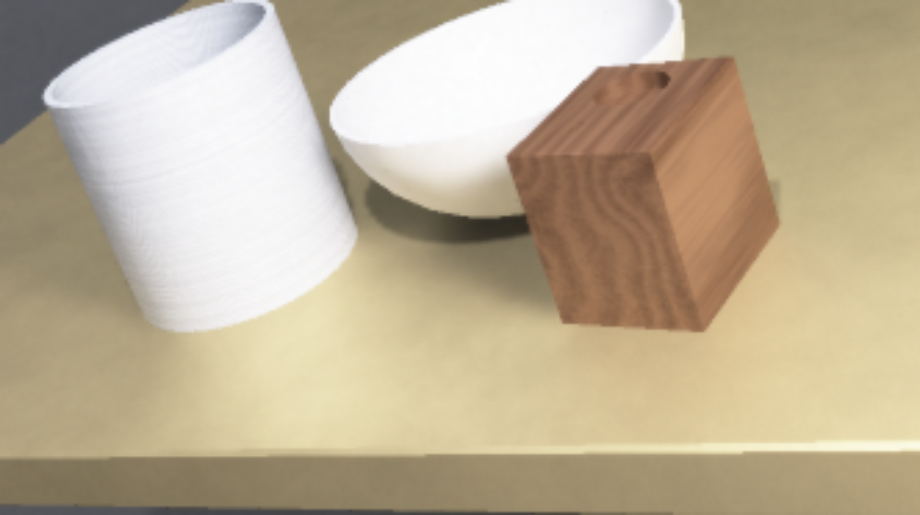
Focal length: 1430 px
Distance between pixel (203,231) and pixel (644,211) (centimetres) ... 22.2 centimetres
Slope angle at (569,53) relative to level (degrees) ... 59°
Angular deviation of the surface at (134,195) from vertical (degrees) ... 0°
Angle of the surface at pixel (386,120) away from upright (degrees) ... 26°
